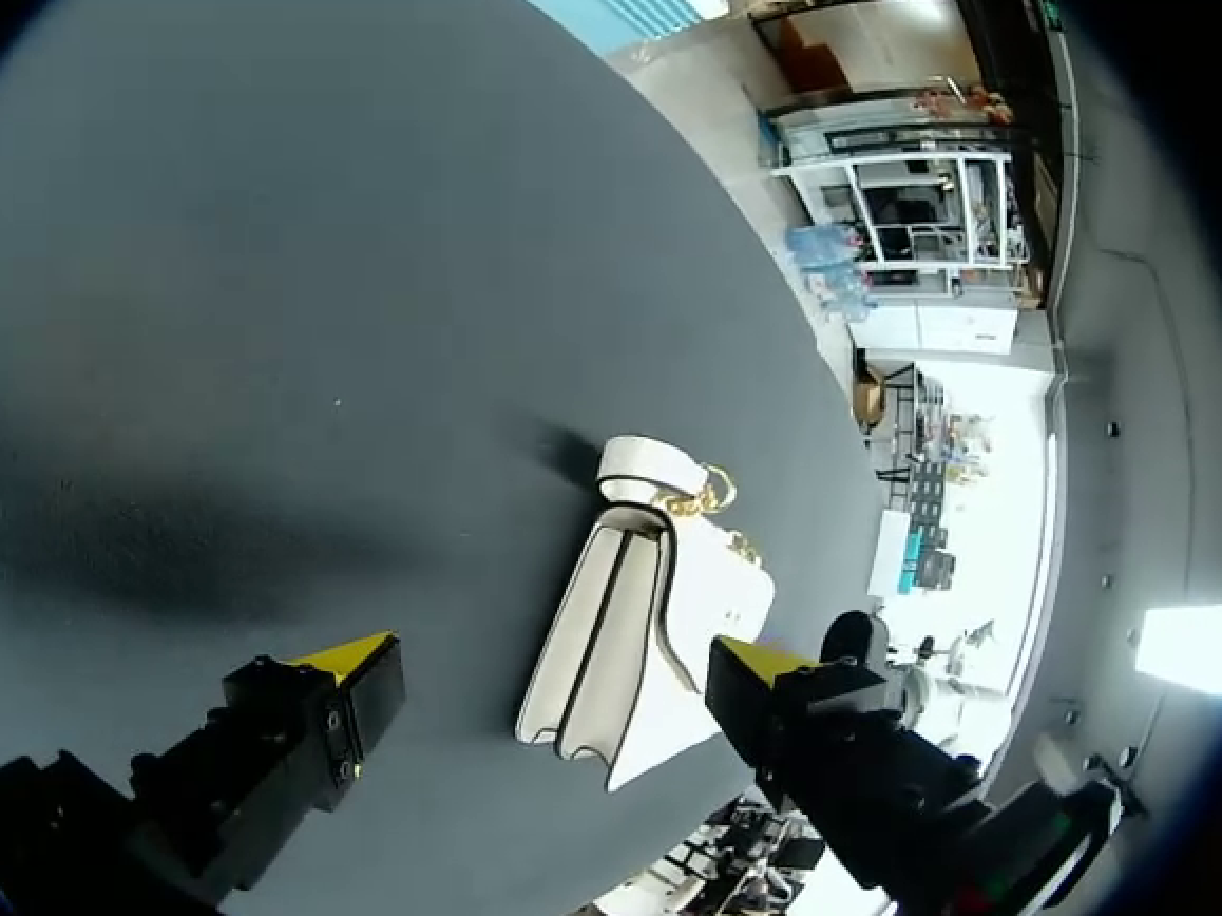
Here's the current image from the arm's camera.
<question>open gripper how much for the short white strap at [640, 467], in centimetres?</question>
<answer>3.0 centimetres</answer>
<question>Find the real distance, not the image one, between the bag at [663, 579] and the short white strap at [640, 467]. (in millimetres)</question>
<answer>53 millimetres</answer>
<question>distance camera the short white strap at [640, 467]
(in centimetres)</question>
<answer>19.5 centimetres</answer>
